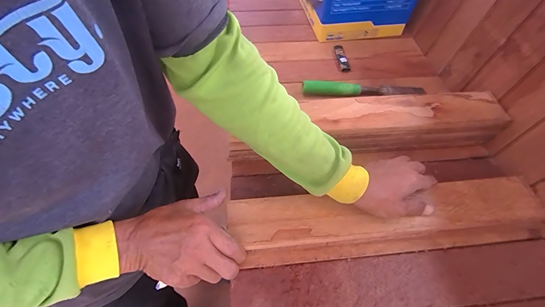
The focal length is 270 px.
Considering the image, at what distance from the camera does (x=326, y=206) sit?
36.4 centimetres

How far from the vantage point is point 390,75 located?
1.832 ft

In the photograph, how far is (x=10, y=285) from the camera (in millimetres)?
238

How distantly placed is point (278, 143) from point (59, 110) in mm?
189

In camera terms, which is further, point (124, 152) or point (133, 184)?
point (133, 184)

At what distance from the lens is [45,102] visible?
0.19m

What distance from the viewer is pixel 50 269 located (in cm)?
25.8

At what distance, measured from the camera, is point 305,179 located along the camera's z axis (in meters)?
0.33

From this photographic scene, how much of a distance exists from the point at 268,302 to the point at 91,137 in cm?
25.0

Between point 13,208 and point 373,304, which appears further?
point 373,304

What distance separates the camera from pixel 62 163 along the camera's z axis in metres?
0.22

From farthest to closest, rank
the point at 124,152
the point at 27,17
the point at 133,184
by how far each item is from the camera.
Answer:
1. the point at 133,184
2. the point at 124,152
3. the point at 27,17

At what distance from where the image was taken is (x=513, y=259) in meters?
0.35

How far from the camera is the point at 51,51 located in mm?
176

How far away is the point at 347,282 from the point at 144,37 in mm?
337

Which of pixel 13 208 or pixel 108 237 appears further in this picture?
pixel 108 237

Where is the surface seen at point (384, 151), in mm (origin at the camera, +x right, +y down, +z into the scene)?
(184, -3, 445)

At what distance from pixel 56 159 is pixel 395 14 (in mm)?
648

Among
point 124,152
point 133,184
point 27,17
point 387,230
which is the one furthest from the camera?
point 387,230

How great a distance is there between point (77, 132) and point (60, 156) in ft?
0.07

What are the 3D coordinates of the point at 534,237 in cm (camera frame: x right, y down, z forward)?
(35.9, 11.6, 36.6)

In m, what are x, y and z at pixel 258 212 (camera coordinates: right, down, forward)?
(-0.018, 0.076, 0.355)

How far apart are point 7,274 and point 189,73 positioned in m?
0.23
